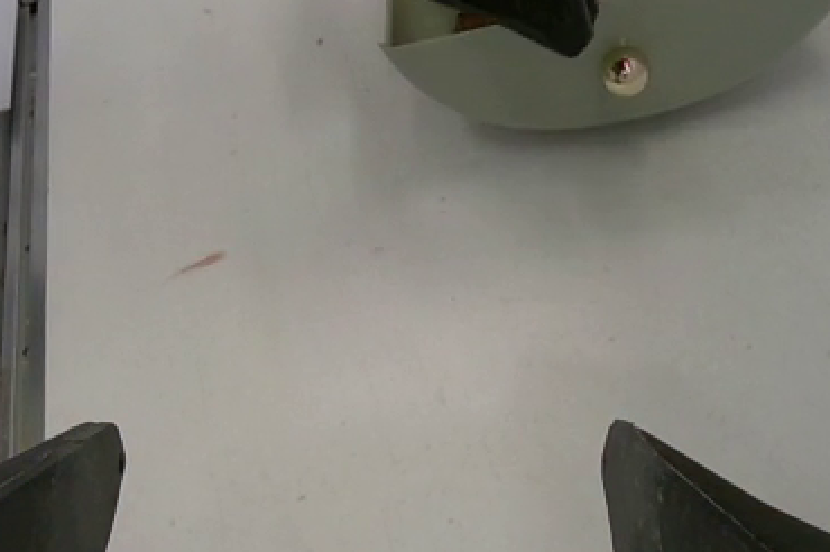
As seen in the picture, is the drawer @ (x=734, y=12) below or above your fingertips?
above
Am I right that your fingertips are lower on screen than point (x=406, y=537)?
no
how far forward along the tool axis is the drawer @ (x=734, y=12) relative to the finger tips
0.282 metres
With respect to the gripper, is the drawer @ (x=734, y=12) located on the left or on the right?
right
